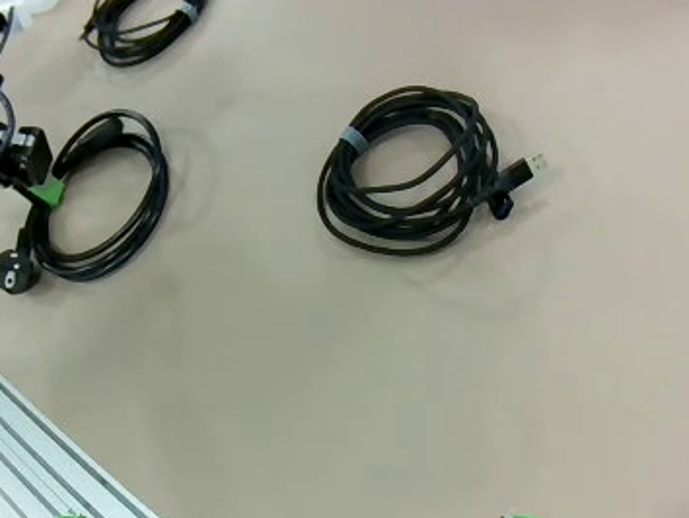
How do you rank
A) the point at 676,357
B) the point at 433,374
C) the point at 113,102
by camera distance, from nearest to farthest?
the point at 676,357, the point at 433,374, the point at 113,102

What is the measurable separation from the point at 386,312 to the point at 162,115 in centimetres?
30.3

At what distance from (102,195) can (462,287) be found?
0.340m

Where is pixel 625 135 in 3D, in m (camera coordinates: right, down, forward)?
(0.201, -0.092, 0.474)

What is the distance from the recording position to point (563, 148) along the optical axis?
48.4 centimetres

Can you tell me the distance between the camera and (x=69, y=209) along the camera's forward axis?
0.618m

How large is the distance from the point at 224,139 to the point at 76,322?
0.651ft

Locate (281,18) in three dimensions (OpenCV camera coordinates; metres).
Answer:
(-0.055, -0.227, 0.636)

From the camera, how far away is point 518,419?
411mm

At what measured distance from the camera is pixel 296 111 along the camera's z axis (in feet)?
1.889

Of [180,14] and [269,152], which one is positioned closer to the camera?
[269,152]

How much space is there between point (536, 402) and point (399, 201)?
0.174m

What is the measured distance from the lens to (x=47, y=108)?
0.703 m

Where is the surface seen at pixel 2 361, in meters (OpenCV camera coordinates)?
(-0.299, 0.084, 0.563)

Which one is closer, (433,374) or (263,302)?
(433,374)

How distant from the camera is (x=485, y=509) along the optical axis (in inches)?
15.43

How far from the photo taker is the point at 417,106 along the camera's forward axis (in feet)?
1.702

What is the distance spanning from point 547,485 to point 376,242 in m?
0.204

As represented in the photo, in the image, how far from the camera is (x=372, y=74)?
0.568 metres

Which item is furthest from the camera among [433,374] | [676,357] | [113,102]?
[113,102]

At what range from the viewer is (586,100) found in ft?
1.624

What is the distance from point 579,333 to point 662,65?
229 mm

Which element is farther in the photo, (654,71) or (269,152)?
(269,152)
